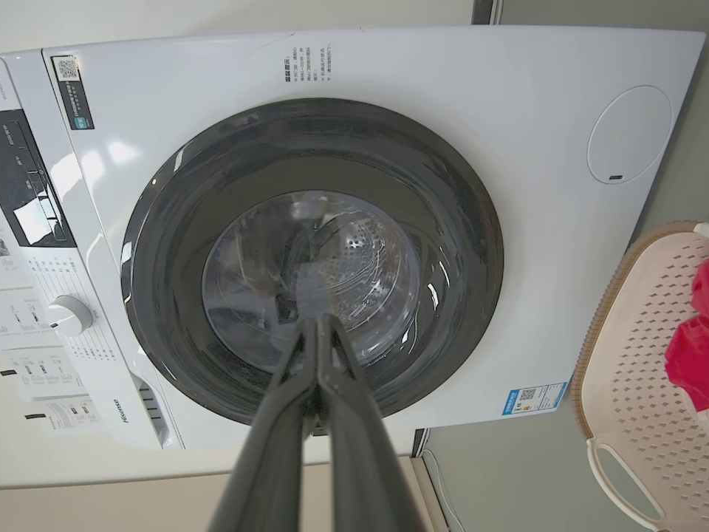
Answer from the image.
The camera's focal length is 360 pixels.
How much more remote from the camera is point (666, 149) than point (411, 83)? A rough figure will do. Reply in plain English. Point (666, 149) is farther from the camera than point (411, 83) by 3 inches.
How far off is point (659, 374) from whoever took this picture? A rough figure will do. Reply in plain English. The camera is separated from point (659, 374) by 20 inches.
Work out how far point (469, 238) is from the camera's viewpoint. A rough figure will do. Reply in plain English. From the lens, point (469, 238) is about 19 inches away.
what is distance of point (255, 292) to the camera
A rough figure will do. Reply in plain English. The estimated depth of point (255, 292) from the camera is 21 inches.
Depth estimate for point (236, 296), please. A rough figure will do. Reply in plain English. The depth of point (236, 296) is 21 inches.
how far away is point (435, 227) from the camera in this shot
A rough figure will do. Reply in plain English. The depth of point (435, 227) is 19 inches.
